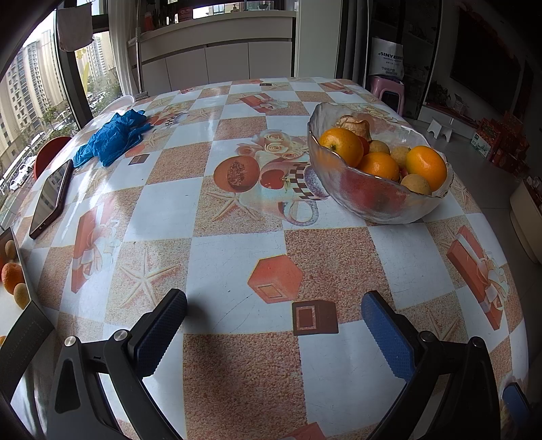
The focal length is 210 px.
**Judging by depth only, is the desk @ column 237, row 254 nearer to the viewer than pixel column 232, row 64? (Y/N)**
Y

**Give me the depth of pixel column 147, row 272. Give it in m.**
approximately 0.122 metres

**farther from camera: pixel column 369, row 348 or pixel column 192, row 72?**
pixel column 192, row 72

